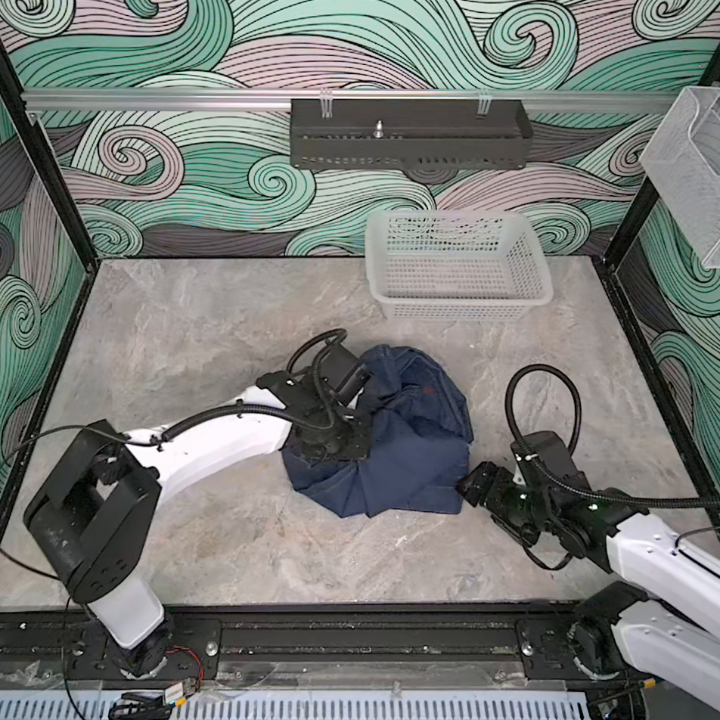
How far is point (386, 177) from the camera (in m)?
1.144
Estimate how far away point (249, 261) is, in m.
1.260
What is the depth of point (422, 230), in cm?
123.9
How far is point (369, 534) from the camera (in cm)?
85.6
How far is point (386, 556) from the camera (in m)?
0.836
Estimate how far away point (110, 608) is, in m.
0.548
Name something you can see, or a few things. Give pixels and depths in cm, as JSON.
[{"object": "white perforated plastic basket", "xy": [423, 264], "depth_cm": 123.9}]
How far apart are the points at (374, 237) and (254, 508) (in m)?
0.595
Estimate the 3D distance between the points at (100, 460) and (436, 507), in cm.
54.9
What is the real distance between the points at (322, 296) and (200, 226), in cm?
32.1
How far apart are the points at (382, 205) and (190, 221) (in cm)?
42.6
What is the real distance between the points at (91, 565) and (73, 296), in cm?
89.2
